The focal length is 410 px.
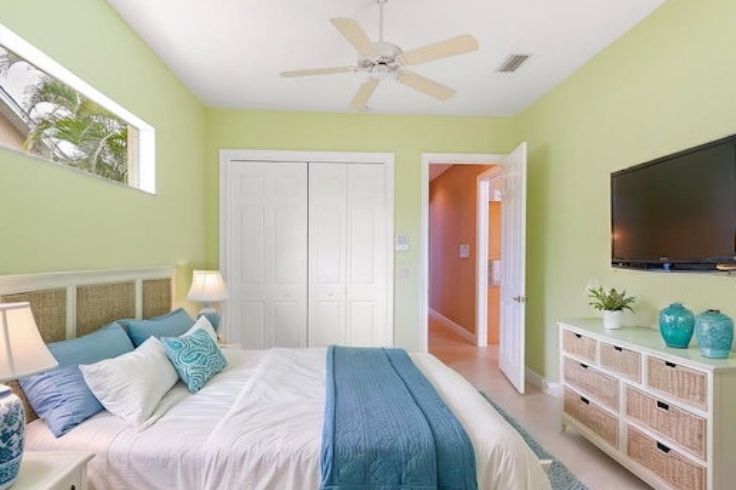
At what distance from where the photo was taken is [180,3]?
2.45 metres

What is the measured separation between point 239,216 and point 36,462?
3.00 metres

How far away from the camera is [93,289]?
7.22ft

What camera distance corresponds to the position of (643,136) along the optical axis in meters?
2.68

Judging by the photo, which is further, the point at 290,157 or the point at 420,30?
the point at 290,157

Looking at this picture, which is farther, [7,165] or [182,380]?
[182,380]

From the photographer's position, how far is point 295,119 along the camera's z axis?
4254mm

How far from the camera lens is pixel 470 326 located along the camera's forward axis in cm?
631

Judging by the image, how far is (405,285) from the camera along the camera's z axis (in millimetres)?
4302

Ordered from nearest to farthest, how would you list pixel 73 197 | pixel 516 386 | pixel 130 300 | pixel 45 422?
pixel 45 422, pixel 73 197, pixel 130 300, pixel 516 386

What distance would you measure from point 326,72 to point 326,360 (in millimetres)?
1758

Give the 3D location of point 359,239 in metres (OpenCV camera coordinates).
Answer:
(-0.10, -0.05, 4.28)

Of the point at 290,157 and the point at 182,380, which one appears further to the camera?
the point at 290,157

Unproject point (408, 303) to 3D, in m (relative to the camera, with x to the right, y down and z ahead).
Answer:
(0.42, 0.63, 4.29)

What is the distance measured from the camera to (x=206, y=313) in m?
3.22

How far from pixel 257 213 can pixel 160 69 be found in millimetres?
1536

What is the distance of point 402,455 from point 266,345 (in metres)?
2.98

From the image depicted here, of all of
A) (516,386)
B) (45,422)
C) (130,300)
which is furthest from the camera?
(516,386)

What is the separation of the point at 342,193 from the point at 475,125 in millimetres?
1604

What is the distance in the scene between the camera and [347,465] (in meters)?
1.42

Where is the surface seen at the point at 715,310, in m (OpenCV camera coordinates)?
(1.69, 0.32, 2.00)

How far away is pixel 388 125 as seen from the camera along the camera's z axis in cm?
436

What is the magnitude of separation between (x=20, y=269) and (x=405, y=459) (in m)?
1.81
